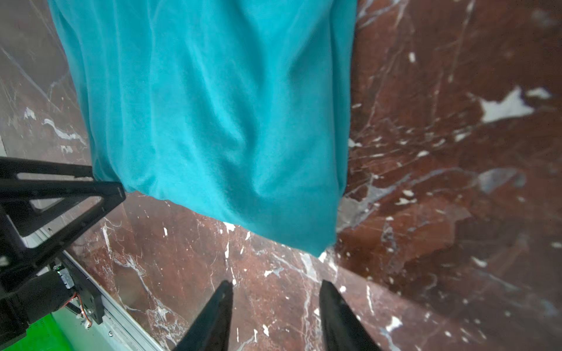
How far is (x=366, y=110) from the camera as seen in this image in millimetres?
84

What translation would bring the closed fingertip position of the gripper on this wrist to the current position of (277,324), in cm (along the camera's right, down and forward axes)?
(0.3, 4.9, 4.7)

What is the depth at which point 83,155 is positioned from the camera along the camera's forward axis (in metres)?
0.230

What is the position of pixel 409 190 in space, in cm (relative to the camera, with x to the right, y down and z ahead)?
(5.7, 0.6, 8.3)

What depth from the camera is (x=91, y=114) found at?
15.7 cm

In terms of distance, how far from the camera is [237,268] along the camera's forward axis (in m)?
0.148

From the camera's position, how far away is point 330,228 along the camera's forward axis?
97 millimetres

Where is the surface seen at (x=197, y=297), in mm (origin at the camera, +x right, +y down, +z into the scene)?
(-72, 106, 184)

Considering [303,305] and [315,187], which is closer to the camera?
[315,187]

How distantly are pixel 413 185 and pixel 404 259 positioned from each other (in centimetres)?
3.4

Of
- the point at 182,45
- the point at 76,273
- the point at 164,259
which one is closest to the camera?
the point at 182,45

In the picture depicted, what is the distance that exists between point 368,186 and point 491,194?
4.0 centimetres

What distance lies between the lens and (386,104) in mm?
80

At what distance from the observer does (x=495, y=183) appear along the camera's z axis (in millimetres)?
70

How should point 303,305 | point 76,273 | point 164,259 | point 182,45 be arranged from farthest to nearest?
point 76,273 > point 164,259 > point 303,305 > point 182,45

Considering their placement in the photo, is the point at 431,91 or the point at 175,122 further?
the point at 175,122

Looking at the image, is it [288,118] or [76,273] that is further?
[76,273]

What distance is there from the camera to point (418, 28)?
70 mm

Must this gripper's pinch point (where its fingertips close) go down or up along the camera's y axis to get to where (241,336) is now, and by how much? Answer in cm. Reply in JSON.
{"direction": "down", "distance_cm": 7.6}

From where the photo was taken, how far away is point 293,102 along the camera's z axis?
84mm

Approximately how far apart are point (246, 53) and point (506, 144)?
0.102 m

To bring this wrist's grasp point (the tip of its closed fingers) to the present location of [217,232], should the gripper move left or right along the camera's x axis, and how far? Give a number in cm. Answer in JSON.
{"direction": "left", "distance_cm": 4.2}

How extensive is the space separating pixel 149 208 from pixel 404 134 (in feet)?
0.681

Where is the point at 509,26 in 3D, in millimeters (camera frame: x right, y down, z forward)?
(72, -43, 61)

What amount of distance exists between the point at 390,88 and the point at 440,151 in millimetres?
30

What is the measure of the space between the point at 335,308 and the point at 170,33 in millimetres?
139

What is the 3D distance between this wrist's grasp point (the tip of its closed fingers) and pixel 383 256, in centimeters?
5.5
